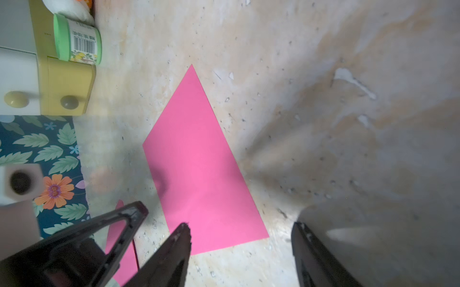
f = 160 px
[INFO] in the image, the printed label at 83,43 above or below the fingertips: above
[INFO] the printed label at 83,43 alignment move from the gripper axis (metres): 0.271 to the left; 0.103 up
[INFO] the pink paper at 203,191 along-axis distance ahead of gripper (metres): 0.051
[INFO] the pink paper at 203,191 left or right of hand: left
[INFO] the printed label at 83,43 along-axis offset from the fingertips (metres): 0.256
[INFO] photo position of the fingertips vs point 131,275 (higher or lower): higher
